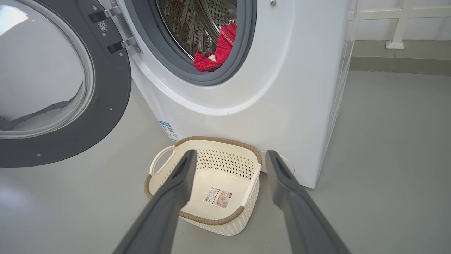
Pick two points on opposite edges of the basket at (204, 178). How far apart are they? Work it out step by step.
True span ≈ 23.2 cm
Opposite edges: (189, 222), (218, 138)
Span in the image = sqrt((218 - 189)^2 + (222 - 138)^2) = 89 px
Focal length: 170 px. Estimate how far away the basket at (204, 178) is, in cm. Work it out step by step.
Distance from the camera = focal length * true span / span in the image = 170 * 23.2 / 89 = 44.3 cm
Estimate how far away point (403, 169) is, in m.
0.434
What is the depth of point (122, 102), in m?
0.494
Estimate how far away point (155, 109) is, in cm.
63.6
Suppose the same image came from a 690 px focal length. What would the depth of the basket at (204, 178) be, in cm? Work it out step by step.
Distance from the camera = focal length * true span / span in the image = 690 * 23.2 / 89 = 179.9 cm
